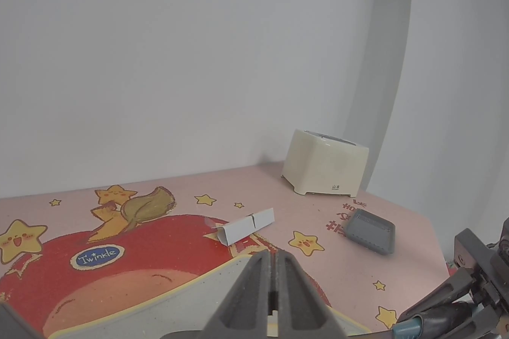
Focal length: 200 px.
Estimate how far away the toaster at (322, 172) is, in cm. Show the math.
True size ≈ 15.6 cm
Edges: (317, 193), (331, 136)
Size in pixels = sqrt((331 - 317)^2 + (193 - 136)^2) = 59 px
Depth = focal length * true size / size in pixels = 200 * 15.6 / 59 = 52.9 cm
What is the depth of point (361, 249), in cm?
31.7
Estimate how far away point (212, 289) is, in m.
0.18
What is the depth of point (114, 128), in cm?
28.5
